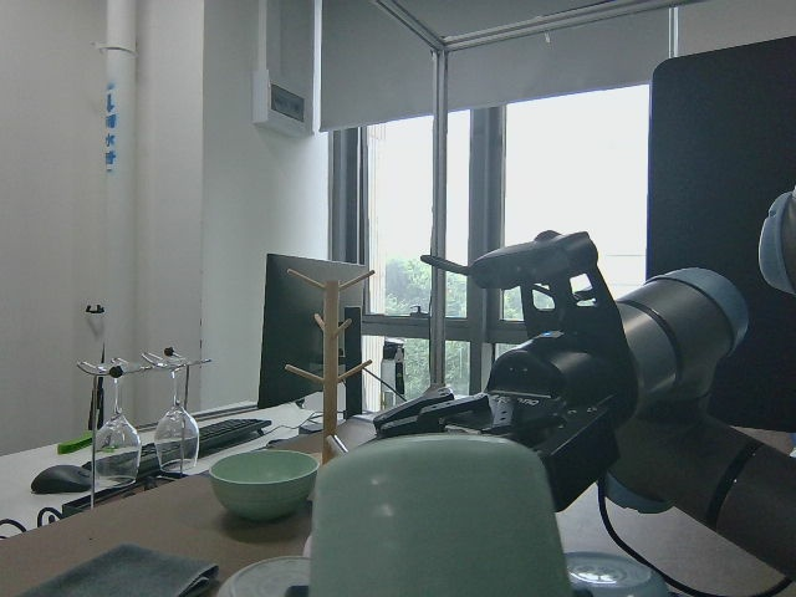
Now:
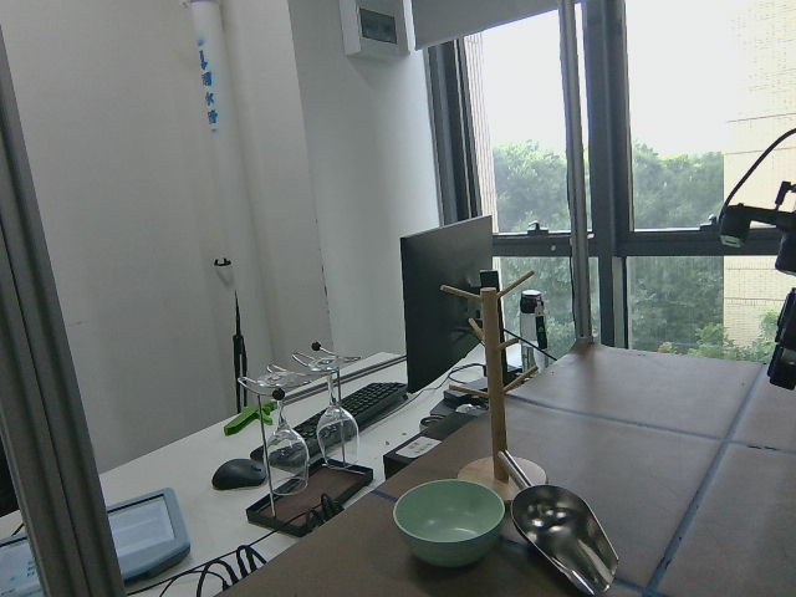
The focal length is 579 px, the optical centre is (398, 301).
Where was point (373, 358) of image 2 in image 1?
[237, 404]
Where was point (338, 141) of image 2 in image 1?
[235, 200]
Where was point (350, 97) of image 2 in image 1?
[252, 162]
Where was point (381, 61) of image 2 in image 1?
[286, 136]
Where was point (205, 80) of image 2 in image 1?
[109, 122]
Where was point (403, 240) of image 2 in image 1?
[269, 257]
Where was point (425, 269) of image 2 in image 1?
[290, 289]
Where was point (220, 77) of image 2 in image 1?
[125, 122]
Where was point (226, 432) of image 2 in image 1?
[60, 450]
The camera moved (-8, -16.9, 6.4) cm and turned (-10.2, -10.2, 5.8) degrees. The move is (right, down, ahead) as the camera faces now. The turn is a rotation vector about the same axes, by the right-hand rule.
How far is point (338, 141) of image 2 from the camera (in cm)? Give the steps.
Match in image 1: (235, 200)
Lens distortion: small
Without the rotation = (235, 200) rotated by (10.2, 10.2, -5.8) degrees = (323, 107)
Disparity in y = 107 - 141 = -34 px
Pixels from centre = 107 - 301 = -194 px
Depth = (focal length * move down - pixels from centre * move ahead) / disparity = (579 * (-16.9) - (-194) * 6.4) / (-34) = (-9785.1 - (-1241.6)) / (-34) = -8543.5 / (-34) = 251.3 cm
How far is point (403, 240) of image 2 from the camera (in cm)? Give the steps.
Match in image 1: (269, 257)
Lens distortion: small
Without the rotation = (269, 257) rotated by (10.2, 10.2, -5.8) degrees = (363, 161)
Disparity in y = 161 - 240 = -79 px
Pixels from centre = 161 - 301 = -140 px
Depth = (focal length * move down - pixels from centre * move ahead) / disparity = (579 * (-16.9) - (-140) * 6.4) / (-79) = (-9785.1 - (-896)) / (-79) = -8889.1 / (-79) = 112.5 cm
